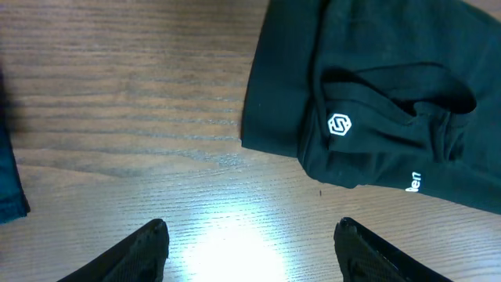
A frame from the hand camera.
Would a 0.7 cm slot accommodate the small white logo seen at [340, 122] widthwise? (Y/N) N
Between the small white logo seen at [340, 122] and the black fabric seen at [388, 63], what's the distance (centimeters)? approximately 8.3 cm
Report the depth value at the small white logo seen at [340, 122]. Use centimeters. approximately 20.1 cm
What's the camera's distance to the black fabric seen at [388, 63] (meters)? approximately 0.229 m
